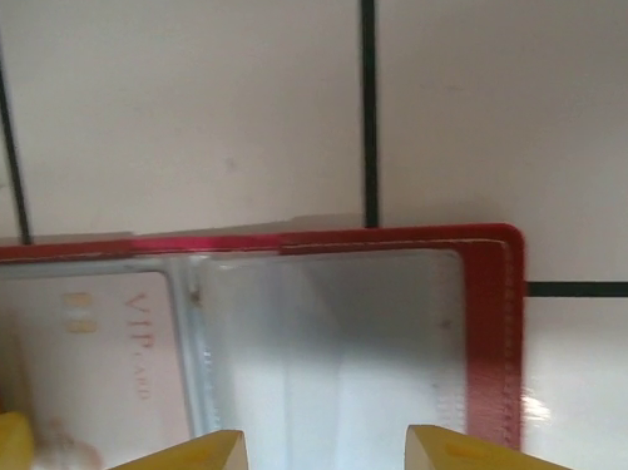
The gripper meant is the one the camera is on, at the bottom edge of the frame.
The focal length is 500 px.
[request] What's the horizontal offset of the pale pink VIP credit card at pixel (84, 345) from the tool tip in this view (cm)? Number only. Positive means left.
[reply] +7
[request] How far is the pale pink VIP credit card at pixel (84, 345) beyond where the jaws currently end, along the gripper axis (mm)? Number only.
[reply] 46
